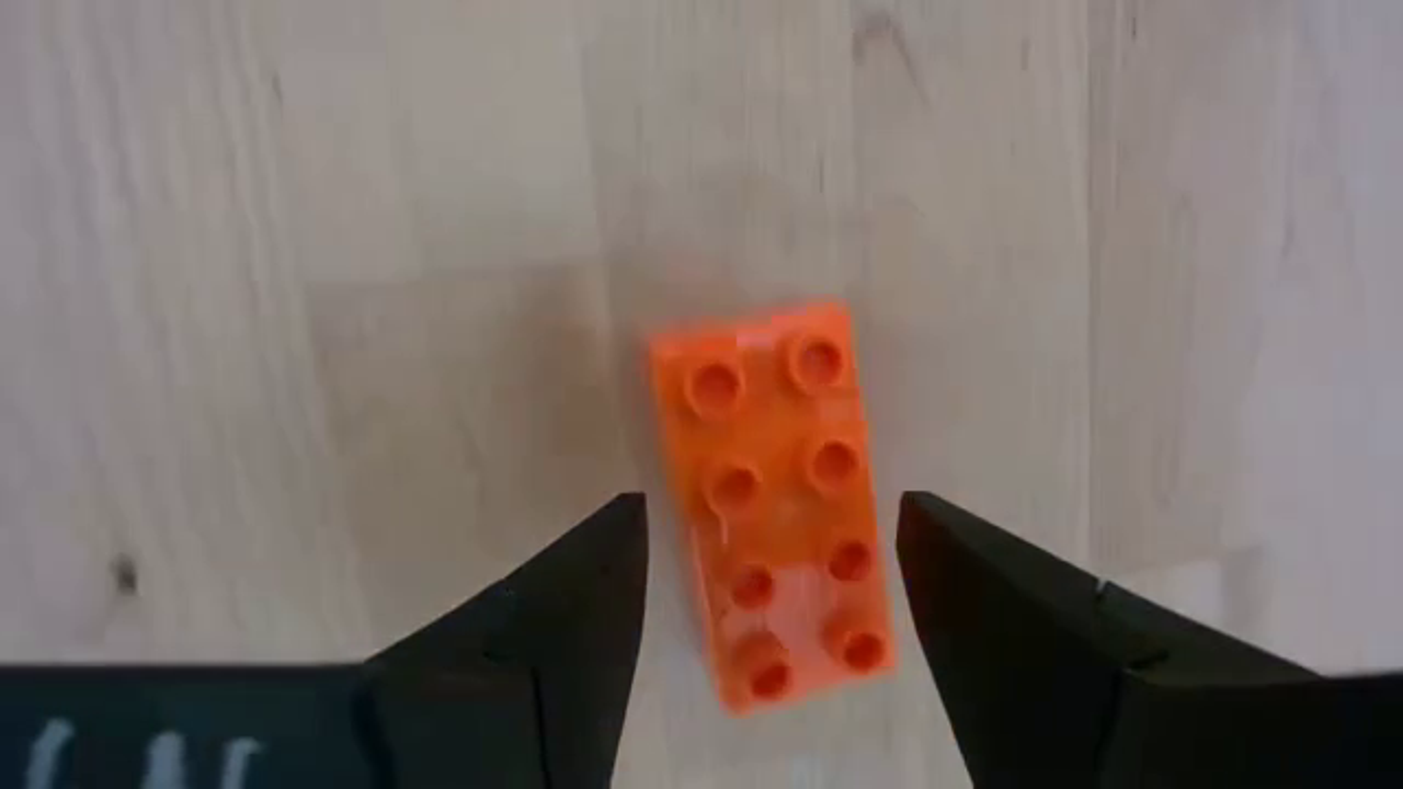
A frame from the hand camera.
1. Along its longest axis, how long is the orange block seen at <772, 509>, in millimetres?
61 mm
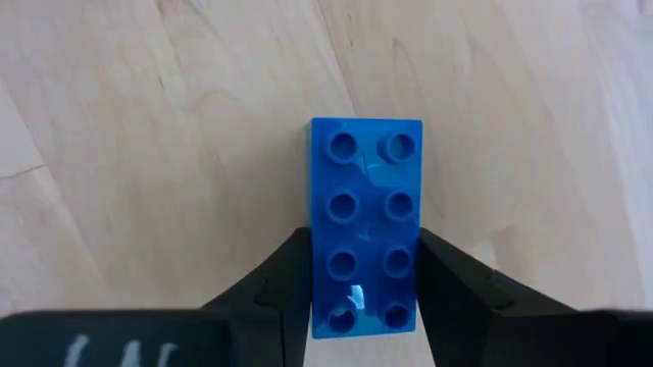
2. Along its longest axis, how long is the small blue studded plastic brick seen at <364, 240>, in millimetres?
64 mm
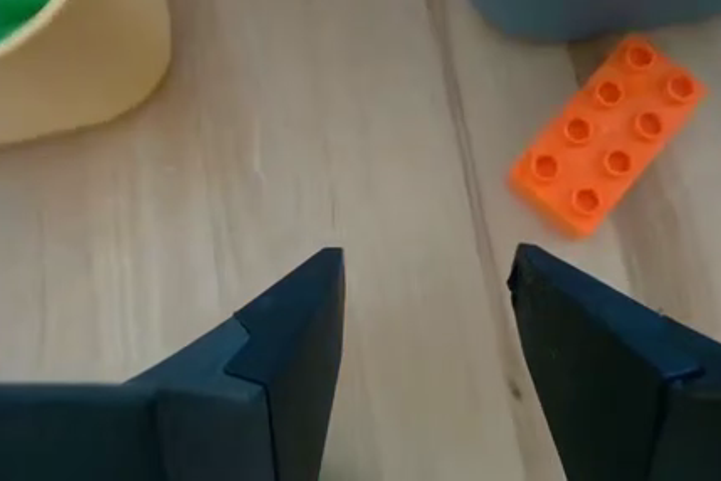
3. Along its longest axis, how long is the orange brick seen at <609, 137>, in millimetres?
69 mm
